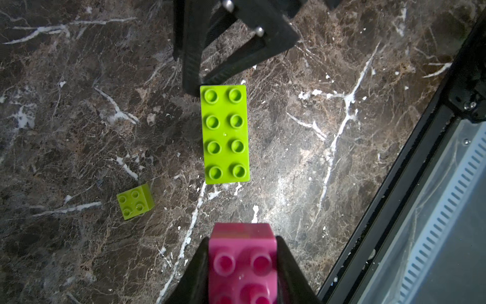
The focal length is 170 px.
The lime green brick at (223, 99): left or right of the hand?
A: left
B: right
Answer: A
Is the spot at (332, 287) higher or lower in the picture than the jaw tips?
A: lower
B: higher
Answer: A
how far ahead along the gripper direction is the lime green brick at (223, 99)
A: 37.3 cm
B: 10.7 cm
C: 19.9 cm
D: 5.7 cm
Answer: D
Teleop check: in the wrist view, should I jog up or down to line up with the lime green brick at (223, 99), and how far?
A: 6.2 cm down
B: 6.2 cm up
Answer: B
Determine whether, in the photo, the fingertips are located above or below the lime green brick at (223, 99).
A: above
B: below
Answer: B
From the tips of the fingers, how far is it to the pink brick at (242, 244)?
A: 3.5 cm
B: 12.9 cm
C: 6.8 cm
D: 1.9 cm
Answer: D
